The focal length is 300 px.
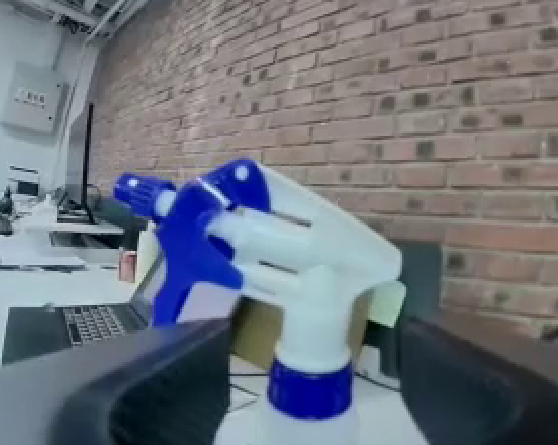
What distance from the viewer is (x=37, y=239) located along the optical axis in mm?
1054

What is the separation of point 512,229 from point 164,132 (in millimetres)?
1362

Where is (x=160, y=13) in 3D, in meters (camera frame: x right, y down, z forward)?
(-0.799, -1.313, 1.626)

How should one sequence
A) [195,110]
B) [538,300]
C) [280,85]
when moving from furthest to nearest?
[195,110] → [280,85] → [538,300]

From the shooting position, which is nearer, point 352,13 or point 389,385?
point 389,385

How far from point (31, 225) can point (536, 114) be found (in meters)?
1.51

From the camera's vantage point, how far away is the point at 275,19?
0.91 m

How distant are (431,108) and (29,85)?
316.5 cm

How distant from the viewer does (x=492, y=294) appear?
0.49 metres

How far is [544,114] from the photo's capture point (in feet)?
1.39

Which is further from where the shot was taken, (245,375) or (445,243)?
(445,243)

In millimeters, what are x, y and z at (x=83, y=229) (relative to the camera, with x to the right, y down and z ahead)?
(-726, 46, 1061)

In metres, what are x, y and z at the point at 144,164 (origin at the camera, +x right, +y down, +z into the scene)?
(-0.669, -0.269, 1.440)

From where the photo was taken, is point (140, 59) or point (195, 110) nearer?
point (195, 110)

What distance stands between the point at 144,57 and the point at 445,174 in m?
1.88

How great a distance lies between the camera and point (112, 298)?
72.1cm

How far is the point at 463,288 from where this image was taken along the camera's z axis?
20.72 inches

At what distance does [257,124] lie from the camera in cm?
92.5

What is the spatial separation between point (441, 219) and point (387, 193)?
13.2 centimetres

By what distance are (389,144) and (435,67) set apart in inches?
8.13

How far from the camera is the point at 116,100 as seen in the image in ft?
6.21

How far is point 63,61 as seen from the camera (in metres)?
2.34

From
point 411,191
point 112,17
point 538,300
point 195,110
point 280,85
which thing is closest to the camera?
point 538,300
